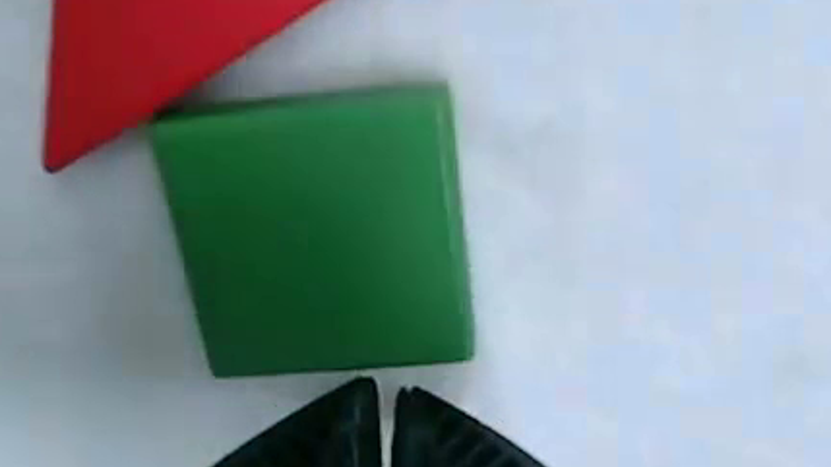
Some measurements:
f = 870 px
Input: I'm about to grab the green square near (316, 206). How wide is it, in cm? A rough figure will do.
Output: 3 centimeters
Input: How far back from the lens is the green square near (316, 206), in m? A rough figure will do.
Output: 0.10 meters
